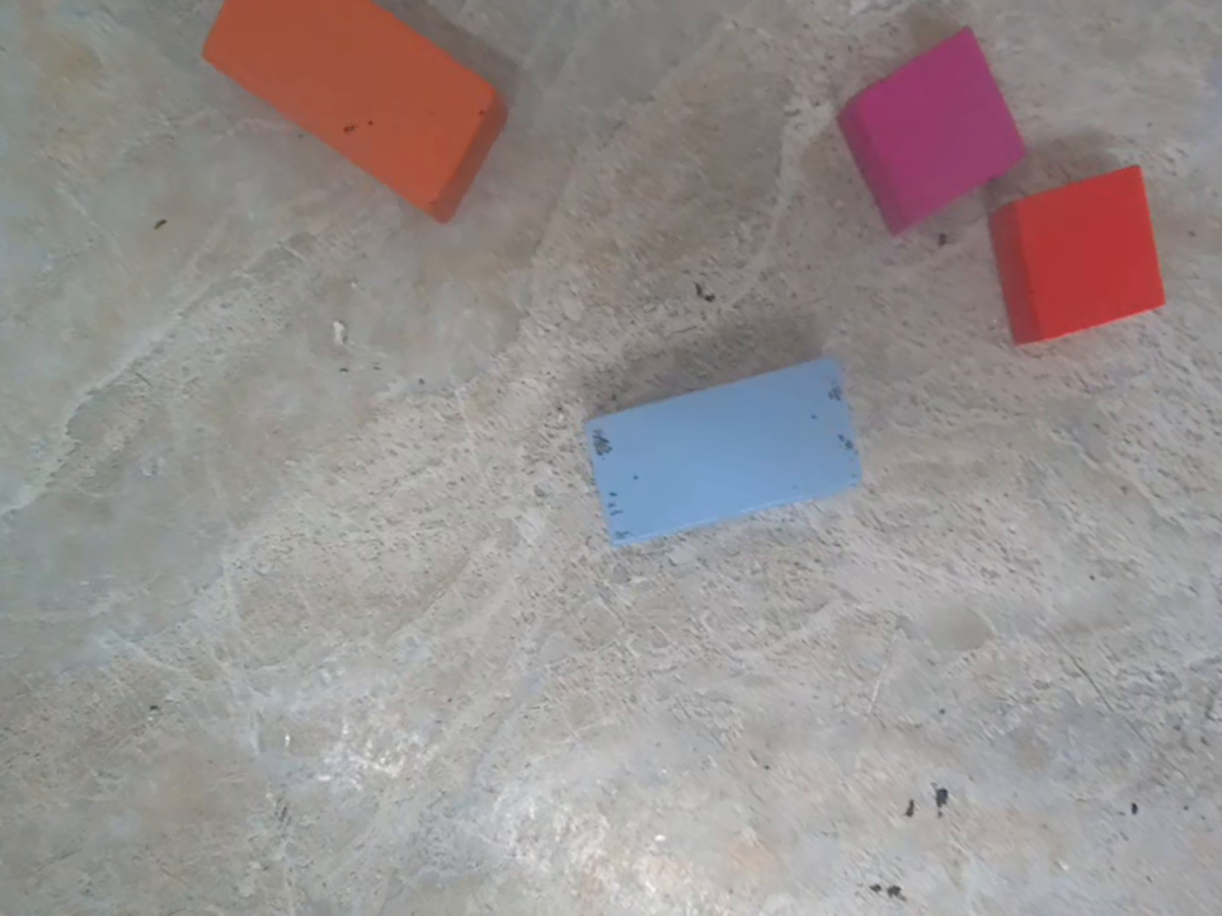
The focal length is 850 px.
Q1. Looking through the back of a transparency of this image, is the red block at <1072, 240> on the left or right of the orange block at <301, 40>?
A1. Left

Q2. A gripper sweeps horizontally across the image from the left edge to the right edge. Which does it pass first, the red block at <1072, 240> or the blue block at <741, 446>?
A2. The blue block

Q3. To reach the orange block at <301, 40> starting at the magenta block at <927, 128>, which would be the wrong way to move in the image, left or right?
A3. Right

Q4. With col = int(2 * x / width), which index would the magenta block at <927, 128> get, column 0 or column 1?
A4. Column 1

